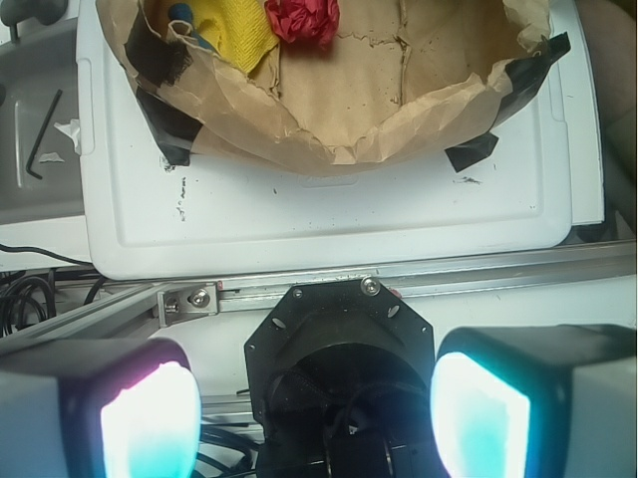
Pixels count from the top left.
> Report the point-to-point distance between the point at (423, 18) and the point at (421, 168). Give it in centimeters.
approximately 11.2 centimetres
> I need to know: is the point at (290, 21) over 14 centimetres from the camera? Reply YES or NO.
YES
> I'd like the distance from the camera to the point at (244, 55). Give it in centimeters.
approximately 22.4 centimetres
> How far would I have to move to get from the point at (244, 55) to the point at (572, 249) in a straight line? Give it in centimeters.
approximately 29.2 centimetres
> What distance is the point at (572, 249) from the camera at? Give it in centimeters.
approximately 24.9 centimetres
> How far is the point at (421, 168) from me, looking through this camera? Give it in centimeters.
approximately 24.9 centimetres
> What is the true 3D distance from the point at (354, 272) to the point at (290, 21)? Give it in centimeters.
approximately 18.3 centimetres
